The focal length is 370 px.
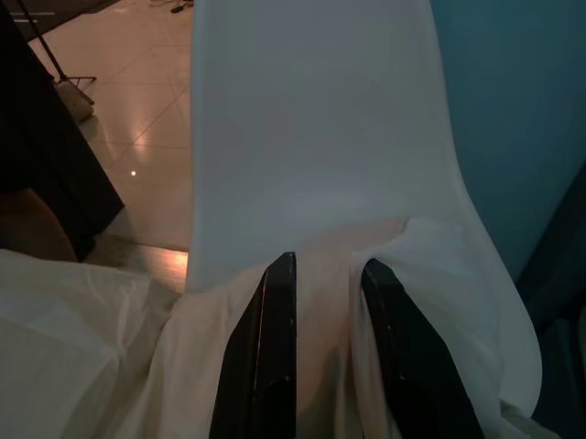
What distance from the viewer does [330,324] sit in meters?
0.109

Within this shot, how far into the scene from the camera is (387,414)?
0.071m

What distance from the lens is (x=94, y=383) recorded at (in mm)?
176

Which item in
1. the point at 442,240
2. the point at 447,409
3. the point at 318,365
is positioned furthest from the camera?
the point at 442,240

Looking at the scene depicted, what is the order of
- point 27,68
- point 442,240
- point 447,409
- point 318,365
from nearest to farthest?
point 447,409 < point 318,365 < point 442,240 < point 27,68

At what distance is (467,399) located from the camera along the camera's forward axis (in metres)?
0.066

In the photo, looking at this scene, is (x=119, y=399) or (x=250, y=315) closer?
(x=250, y=315)

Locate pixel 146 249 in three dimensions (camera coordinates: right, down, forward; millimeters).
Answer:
(-469, 108, 1181)

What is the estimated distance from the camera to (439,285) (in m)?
0.125

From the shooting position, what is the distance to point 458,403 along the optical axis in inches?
2.53

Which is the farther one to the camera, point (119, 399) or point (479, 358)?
point (119, 399)

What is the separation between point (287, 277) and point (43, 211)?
978mm

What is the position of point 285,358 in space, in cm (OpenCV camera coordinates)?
(-0.2, 2.8, 7.2)

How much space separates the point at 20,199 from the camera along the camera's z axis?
846 millimetres

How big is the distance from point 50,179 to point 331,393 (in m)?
1.098

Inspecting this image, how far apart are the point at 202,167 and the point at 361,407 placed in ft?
1.780

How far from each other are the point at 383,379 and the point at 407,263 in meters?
0.057

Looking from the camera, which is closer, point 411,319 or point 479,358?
point 411,319

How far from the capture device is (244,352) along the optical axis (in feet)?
0.245

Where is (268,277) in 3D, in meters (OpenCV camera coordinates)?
(-0.006, 0.016, 0.094)

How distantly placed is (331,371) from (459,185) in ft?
1.504

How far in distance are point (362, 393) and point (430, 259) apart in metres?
0.069

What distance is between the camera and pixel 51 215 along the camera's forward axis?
35.23 inches
